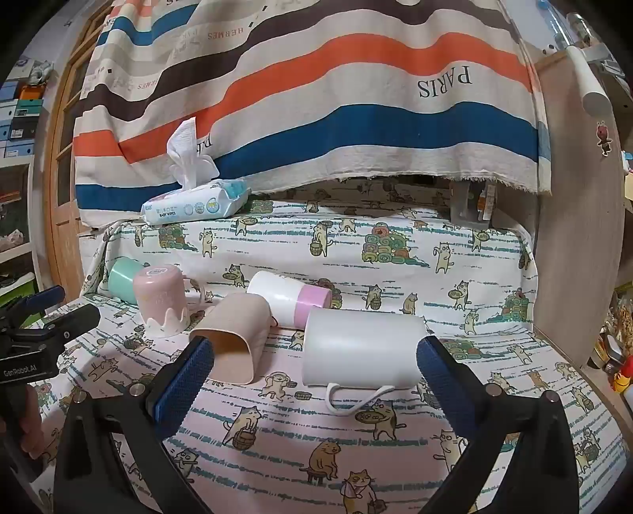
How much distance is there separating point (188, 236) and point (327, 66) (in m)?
0.39

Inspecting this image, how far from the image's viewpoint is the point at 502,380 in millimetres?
206

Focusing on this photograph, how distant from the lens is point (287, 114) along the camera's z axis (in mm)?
364

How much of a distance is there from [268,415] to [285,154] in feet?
1.31

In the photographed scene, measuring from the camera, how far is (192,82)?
1.148ft

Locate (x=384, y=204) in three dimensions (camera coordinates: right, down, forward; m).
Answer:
(0.136, -0.125, 0.463)

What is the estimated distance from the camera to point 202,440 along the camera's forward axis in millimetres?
152

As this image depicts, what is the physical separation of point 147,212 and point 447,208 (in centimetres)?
61.6

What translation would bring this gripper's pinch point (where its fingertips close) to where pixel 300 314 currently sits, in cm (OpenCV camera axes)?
(-2.2, 2.5, 18.3)

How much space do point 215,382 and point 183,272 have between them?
0.881ft

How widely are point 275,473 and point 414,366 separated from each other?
14.7cm

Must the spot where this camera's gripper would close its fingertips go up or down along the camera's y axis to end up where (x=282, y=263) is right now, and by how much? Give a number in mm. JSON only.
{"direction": "up", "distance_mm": 43}

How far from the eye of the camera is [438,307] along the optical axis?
15.02 inches

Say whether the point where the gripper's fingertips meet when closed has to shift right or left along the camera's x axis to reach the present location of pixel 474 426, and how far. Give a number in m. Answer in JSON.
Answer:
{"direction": "right", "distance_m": 0.048}

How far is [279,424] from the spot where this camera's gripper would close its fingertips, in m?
0.12

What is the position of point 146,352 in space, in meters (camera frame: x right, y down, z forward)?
(-0.231, 0.117, 0.258)

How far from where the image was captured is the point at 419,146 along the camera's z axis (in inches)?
13.53

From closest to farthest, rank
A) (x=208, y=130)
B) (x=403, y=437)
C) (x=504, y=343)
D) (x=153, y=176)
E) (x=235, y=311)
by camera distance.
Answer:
1. (x=403, y=437)
2. (x=235, y=311)
3. (x=504, y=343)
4. (x=208, y=130)
5. (x=153, y=176)

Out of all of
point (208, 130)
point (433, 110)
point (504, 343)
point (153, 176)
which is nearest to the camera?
point (504, 343)

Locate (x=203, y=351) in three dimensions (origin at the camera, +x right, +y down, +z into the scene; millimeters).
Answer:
(-50, 37, 95)

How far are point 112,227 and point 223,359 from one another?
444 millimetres

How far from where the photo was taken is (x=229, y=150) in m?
0.43

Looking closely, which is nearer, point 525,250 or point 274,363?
point 274,363

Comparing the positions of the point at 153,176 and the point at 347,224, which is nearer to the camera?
the point at 347,224

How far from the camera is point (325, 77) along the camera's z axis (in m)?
0.30

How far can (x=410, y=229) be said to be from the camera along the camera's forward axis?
0.36 metres
